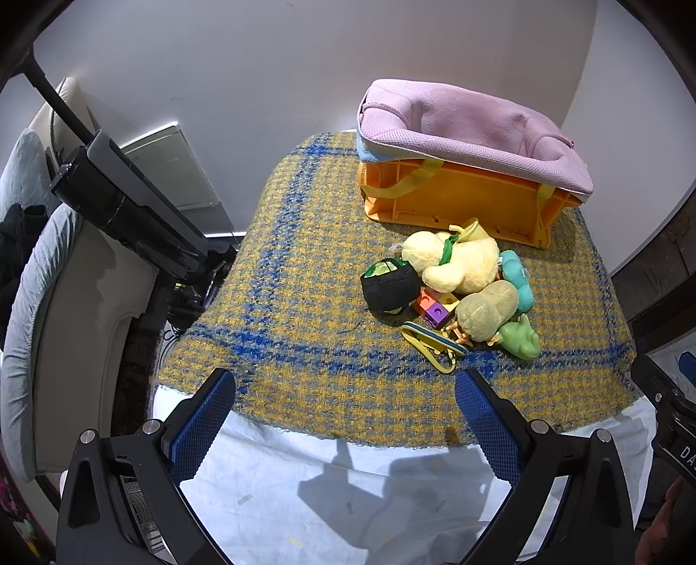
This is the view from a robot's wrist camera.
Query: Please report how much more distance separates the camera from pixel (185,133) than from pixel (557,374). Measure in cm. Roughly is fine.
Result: 18
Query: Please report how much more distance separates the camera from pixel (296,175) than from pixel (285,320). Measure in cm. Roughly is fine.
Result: 10
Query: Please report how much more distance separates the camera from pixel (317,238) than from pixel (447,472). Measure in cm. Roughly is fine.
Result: 13
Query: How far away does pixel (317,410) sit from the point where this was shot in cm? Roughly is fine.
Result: 26
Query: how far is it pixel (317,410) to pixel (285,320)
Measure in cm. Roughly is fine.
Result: 11
